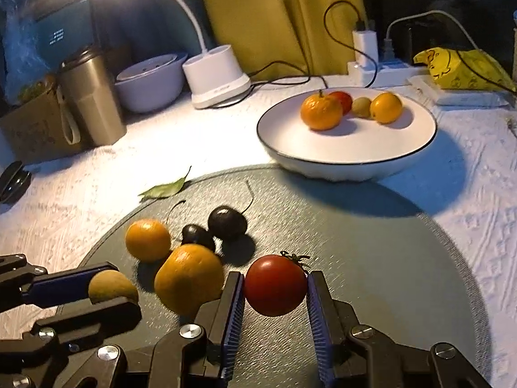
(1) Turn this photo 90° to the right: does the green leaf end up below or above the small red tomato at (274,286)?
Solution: Above.
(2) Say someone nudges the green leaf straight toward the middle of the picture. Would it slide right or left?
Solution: Right.
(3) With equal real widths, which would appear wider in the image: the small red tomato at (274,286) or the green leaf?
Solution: The small red tomato.
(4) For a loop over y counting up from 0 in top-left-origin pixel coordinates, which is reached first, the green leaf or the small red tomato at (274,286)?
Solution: The green leaf.
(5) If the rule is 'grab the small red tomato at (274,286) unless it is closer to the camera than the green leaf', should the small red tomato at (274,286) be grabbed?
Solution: No.
